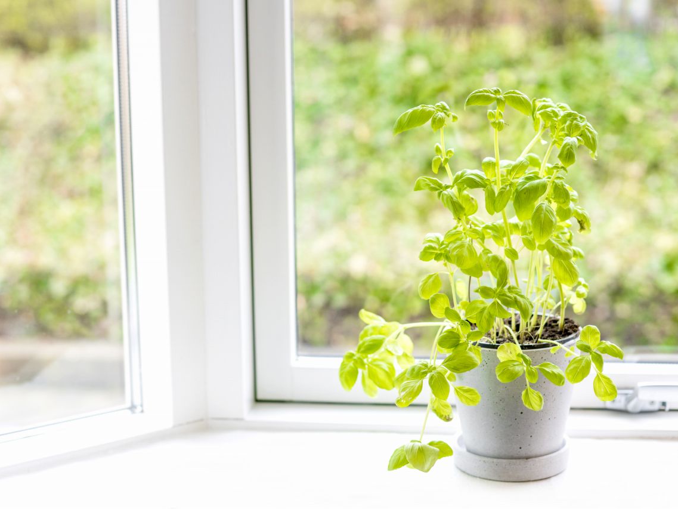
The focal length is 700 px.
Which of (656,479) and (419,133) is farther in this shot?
(419,133)

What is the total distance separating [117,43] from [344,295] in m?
0.61

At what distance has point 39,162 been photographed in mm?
1242

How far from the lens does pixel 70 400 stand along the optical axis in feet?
4.18

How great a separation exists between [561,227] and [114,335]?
2.67ft

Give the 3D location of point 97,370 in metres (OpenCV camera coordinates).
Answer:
(-0.44, 0.21, 1.29)

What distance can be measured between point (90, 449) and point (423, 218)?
698mm

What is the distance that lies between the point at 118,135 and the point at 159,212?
6.6 inches

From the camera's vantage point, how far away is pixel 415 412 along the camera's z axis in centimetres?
125

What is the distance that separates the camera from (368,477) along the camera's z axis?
105 cm

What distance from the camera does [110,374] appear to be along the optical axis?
1.29 metres

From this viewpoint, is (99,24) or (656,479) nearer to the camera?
(656,479)

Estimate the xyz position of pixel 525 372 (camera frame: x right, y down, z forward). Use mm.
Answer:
(244, 154, 910)

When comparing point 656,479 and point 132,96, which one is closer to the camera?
point 656,479

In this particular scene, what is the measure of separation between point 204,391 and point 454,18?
0.80 m

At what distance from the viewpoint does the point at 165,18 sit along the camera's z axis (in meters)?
1.13

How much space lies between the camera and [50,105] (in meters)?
1.25

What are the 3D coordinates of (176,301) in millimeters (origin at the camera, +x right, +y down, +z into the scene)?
(-275, 79, 1191)

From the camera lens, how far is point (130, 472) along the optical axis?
1.07 meters

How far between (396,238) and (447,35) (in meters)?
0.38

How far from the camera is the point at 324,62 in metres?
1.29
